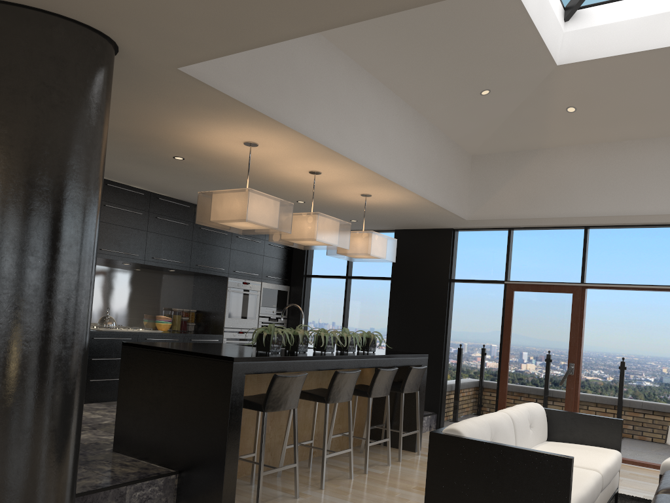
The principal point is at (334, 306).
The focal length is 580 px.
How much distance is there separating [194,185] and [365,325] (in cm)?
338

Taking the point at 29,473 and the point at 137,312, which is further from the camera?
the point at 137,312

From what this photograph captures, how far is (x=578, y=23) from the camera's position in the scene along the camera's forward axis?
5.32 metres

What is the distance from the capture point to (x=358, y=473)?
17.2ft

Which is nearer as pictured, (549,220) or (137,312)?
(549,220)

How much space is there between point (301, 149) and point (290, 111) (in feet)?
1.80

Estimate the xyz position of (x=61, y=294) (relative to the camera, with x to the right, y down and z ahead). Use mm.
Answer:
(-1354, -62, 2857)

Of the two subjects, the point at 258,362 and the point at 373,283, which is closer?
the point at 258,362

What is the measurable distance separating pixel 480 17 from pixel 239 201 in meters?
2.40

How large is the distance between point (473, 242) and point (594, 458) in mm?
4079

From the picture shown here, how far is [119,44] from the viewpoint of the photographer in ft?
10.1

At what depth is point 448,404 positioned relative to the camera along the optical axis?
25.7 ft

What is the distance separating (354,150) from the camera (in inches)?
195

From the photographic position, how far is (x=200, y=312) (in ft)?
27.5

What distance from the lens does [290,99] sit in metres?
4.19

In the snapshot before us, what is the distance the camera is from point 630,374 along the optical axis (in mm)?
8275

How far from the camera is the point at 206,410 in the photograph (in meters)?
3.94

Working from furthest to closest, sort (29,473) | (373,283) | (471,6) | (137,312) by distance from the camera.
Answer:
(373,283)
(137,312)
(471,6)
(29,473)

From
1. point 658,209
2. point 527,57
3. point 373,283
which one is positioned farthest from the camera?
point 373,283

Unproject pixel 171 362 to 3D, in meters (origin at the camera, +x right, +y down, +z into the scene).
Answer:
(-1.17, 0.40, 4.15)

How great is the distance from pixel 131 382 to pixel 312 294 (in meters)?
5.01

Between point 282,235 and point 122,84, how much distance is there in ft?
6.50

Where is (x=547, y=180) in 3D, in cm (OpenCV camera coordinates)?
(246, -147, 670)
